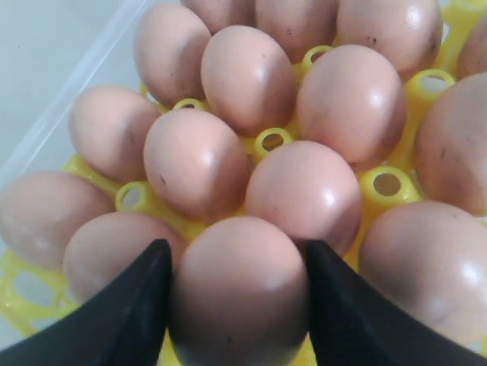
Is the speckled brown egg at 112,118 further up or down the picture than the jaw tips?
up
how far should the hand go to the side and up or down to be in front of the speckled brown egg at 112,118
left by 5.6 cm, up by 3.4 cm
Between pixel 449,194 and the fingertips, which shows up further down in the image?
the fingertips
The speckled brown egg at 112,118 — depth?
16.5 cm
